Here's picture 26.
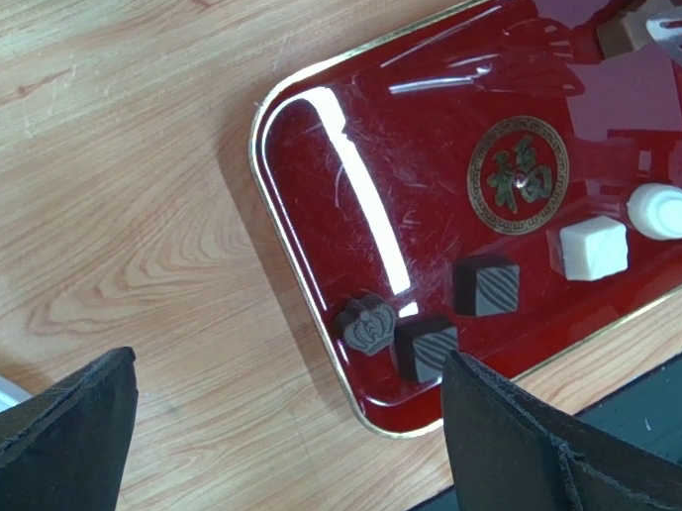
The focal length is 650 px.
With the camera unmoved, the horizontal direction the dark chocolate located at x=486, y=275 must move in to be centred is left.
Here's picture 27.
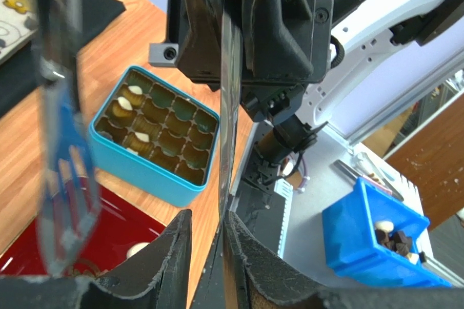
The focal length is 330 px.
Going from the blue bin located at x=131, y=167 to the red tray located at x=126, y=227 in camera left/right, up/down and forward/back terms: 0 cm left, 8 cm down and 2 cm back.
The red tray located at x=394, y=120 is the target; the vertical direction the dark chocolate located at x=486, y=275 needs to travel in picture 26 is up.
